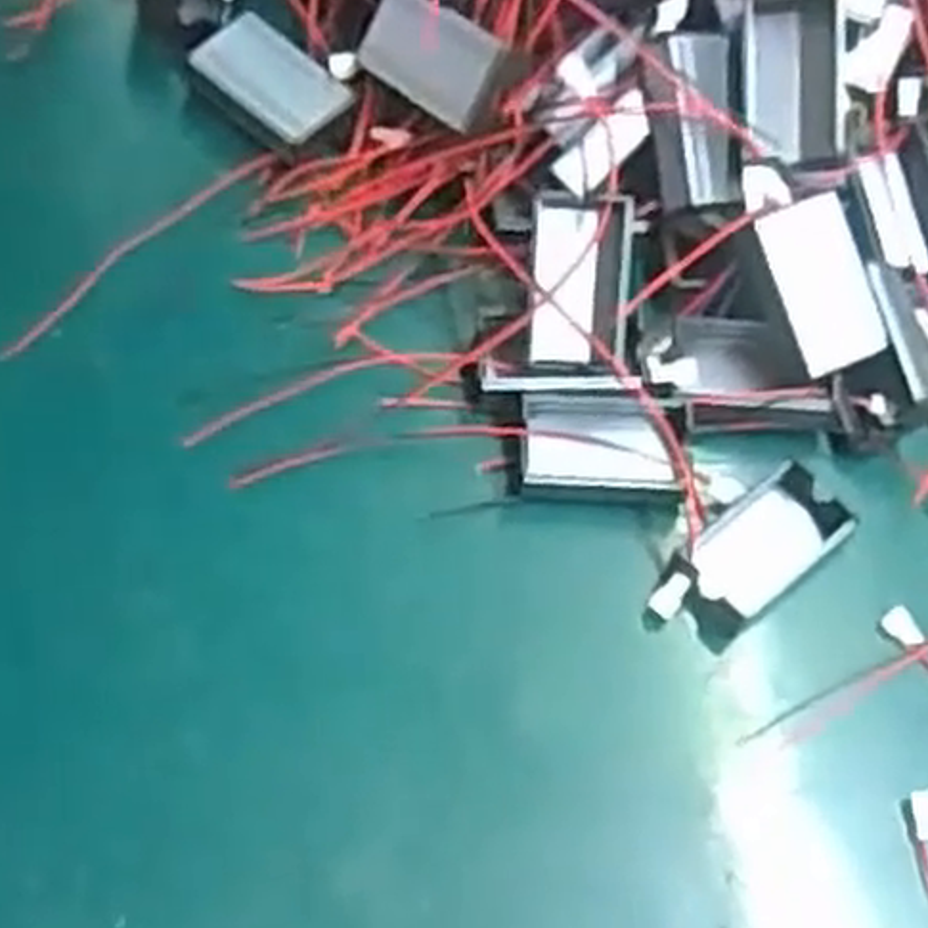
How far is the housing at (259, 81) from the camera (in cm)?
46.6
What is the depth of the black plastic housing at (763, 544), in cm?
42.9
